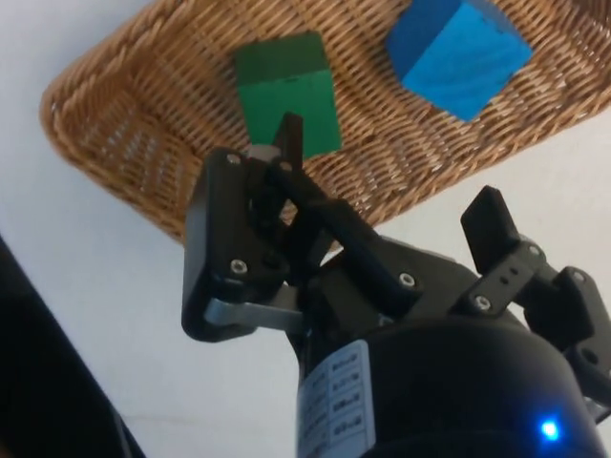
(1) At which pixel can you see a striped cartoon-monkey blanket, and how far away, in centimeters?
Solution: I can't spot any striped cartoon-monkey blanket.
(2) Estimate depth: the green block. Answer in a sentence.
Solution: The depth of the green block is 29.4 centimeters.
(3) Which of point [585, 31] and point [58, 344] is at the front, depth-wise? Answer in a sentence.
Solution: Comparing point [585, 31] and point [58, 344], the smaller distance from the camera belongs to point [585, 31].
